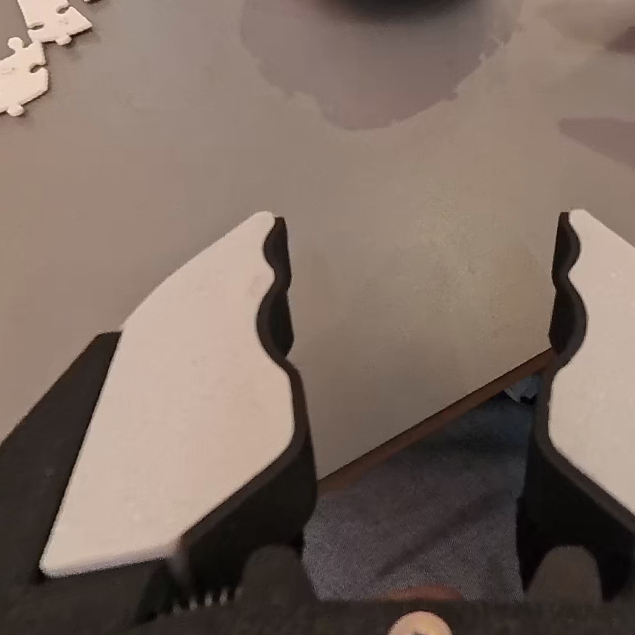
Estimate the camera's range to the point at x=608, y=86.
Approximately 21.0 centimetres.

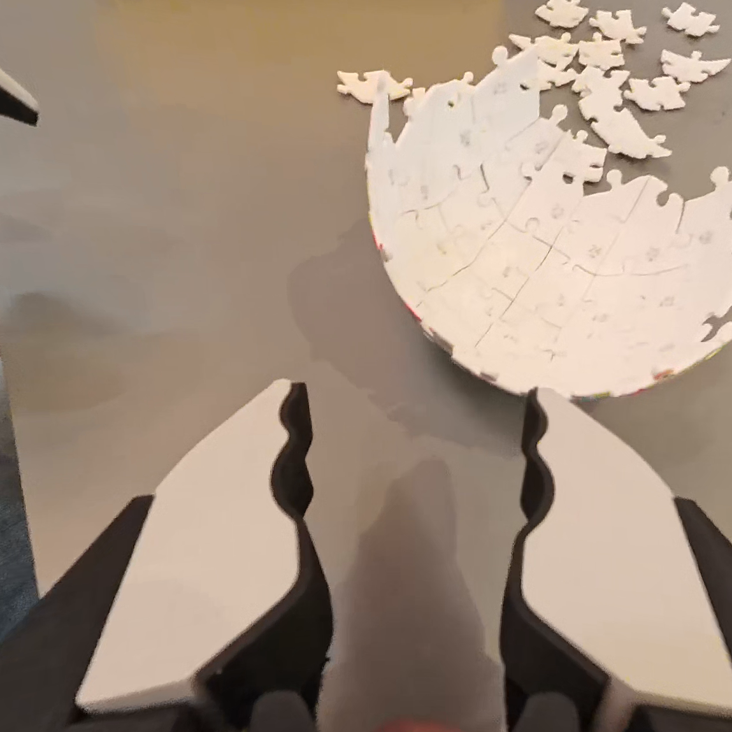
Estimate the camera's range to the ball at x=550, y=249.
Approximately 20.3 centimetres.

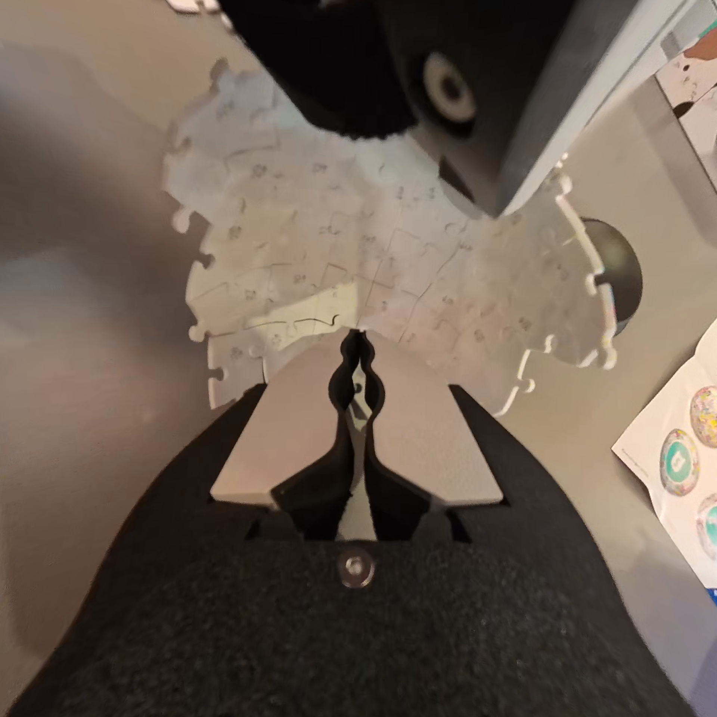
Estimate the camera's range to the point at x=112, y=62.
Approximately 14.7 centimetres.

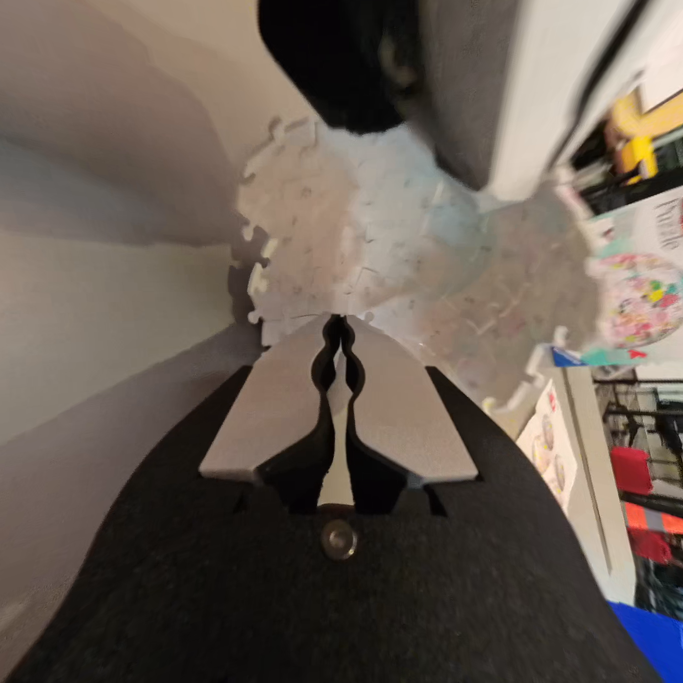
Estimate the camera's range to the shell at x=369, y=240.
Approximately 14.9 centimetres.

